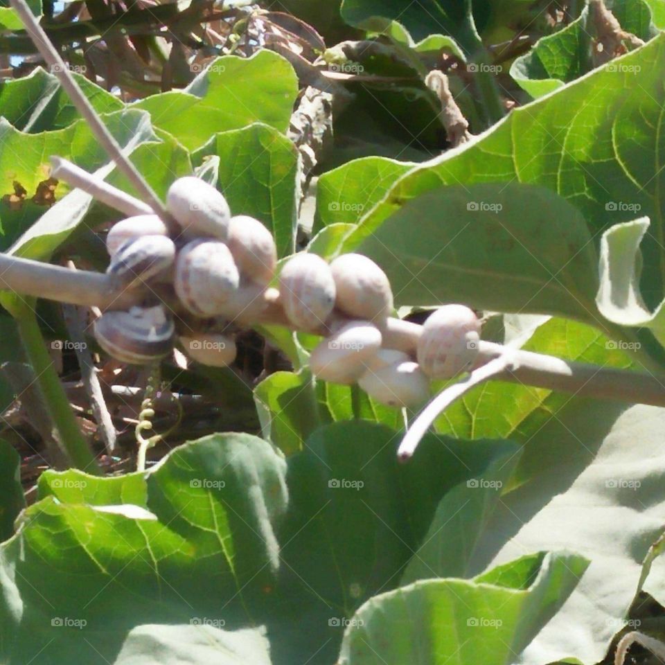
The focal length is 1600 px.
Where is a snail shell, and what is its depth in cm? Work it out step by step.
Pixel: (136, 334)
Edge pixels: (94, 333), (172, 335)
Size in pixels = sqrt((172 - 94)^2 + (335 - 333)^2) = 78 px
Actual size: about 1.5 cm
Distance = focal length * actual size / size in pixels = 1600 * 1.5 / 78 = 30.8 cm
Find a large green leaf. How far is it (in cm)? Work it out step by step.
Pixel: (490, 251)
Edge pixels: (367, 239), (596, 262)
Size in pixels = sqrt((596 - 367)^2 + (262 - 239)^2) = 230 px
Actual size: about 5.5 cm
Distance = focal length * actual size / size in pixels = 1600 * 5.5 / 230 = 38.3 cm
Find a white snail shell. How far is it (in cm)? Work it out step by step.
Pixel: (205, 277)
Edge pixels: (205, 316), (206, 239)
Size in pixels = sqrt((206 - 205)^2 + (316 - 239)^2) = 77 px
Actual size: about 1.5 cm
Distance = focal length * actual size / size in pixels = 1600 * 1.5 / 77 = 31.2 cm
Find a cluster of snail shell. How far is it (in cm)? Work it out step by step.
Pixel: (305, 298)
Edge pixels: (108, 249), (474, 359)
Size in pixels = sqrt((474 - 108)^2 + (359 - 249)^2) = 382 px
Actual size: about 7.6 cm
Distance = focal length * actual size / size in pixels = 1600 * 7.6 / 382 = 31.8 cm
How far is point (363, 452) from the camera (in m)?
0.410
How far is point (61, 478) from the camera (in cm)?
41.1
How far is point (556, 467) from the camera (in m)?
0.434
